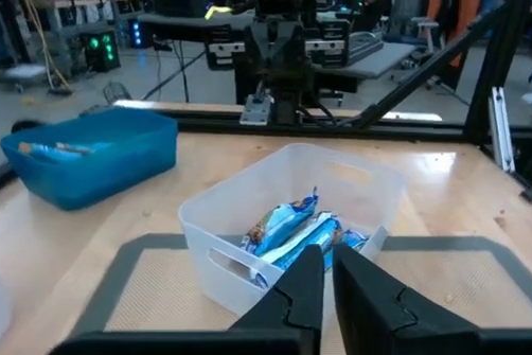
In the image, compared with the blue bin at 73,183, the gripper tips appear lower.
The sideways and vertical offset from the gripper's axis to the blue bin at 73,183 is 26.2cm left and 6.7cm down.
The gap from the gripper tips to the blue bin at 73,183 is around 38.5cm.
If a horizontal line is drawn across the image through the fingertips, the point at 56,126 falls above it.
